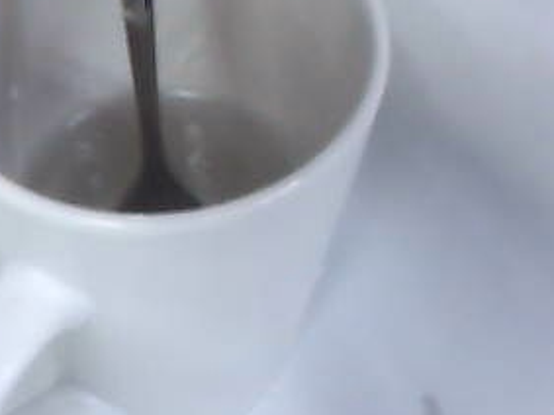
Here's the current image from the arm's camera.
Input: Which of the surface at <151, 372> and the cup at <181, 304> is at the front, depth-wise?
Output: cup at <181, 304>
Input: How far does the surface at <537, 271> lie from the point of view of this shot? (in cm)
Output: 27.8
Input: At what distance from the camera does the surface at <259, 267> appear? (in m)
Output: 0.157
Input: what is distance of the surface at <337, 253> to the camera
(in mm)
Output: 275
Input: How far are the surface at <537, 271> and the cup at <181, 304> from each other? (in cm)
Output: 15.2
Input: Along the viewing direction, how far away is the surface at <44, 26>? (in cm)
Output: 18.6
